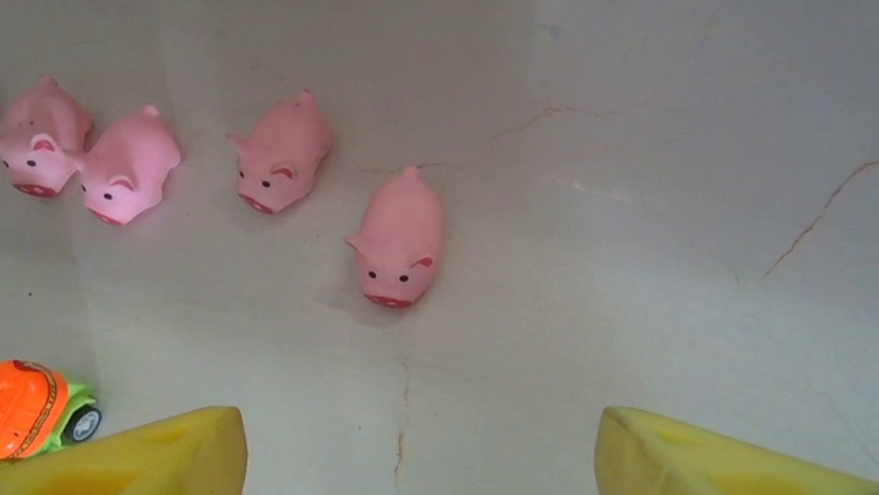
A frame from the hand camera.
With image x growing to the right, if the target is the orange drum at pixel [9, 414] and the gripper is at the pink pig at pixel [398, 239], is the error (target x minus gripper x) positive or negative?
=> negative
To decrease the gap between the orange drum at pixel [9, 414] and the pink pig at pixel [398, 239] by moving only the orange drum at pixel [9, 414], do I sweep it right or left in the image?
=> right
